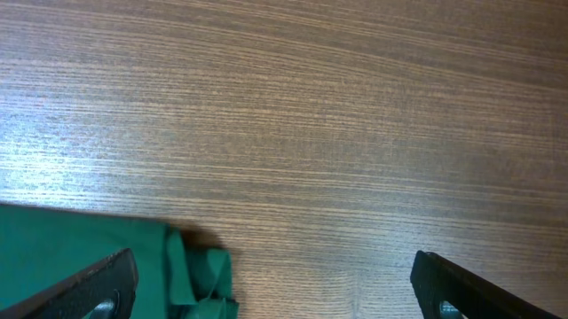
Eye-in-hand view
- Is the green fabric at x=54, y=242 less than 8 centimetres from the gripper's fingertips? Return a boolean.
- False
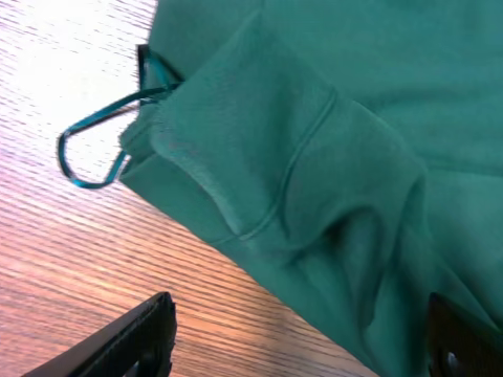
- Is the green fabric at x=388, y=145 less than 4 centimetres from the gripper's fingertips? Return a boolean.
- False
